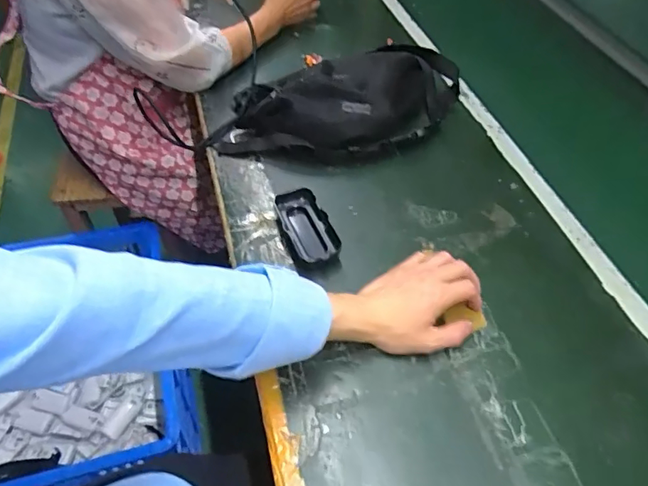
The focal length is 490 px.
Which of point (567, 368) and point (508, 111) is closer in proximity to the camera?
point (567, 368)

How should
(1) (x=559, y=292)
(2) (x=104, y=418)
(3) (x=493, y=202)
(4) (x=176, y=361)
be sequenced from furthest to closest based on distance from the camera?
1. (2) (x=104, y=418)
2. (3) (x=493, y=202)
3. (1) (x=559, y=292)
4. (4) (x=176, y=361)

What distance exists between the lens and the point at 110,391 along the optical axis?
106.6 centimetres

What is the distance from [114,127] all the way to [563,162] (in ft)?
2.993

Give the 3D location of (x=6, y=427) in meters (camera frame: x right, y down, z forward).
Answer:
(-0.655, 0.379, 1.014)

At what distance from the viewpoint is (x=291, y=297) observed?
16.61 inches

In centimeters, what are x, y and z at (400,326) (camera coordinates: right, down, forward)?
(7.5, 8.2, 48.3)

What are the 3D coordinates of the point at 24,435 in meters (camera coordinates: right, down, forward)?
(-0.612, 0.393, 1.006)

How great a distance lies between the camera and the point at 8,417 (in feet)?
3.357

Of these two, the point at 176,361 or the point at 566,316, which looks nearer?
the point at 176,361

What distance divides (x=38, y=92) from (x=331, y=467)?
2.316ft

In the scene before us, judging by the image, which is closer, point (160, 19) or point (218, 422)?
point (160, 19)

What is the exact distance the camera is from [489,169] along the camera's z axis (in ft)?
2.198

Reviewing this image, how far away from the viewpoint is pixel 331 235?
0.583m

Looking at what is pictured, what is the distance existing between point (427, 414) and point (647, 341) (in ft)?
0.856

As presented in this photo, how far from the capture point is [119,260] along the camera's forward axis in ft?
1.061

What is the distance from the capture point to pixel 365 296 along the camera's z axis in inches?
19.59

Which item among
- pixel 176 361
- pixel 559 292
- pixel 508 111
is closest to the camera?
pixel 176 361

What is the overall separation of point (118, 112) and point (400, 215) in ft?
1.571

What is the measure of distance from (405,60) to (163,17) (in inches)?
13.33

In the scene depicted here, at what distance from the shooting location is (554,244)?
602mm

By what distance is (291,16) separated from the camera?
86.2cm

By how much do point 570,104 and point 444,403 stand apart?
0.776 metres
